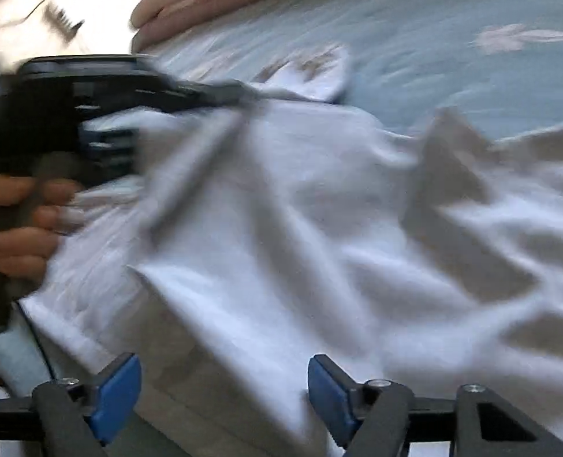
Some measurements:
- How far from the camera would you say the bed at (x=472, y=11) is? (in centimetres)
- around 47.4 centimeters
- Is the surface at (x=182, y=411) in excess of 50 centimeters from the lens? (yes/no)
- no
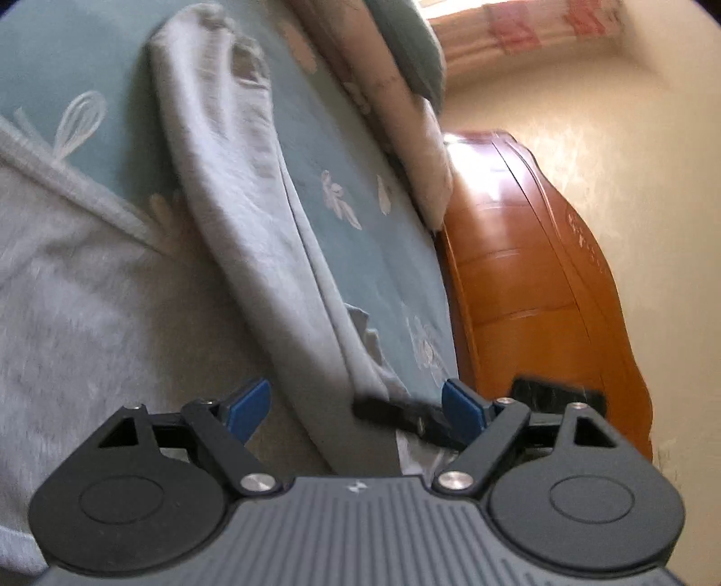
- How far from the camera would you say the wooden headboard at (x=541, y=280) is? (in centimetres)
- around 105.9 centimeters
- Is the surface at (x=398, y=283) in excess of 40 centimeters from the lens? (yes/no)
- yes
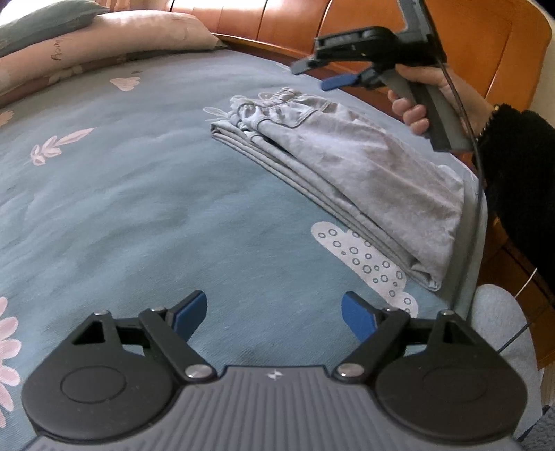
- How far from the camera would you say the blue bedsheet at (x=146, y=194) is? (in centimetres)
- around 23.2 centimeters
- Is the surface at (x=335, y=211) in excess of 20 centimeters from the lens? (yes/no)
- yes
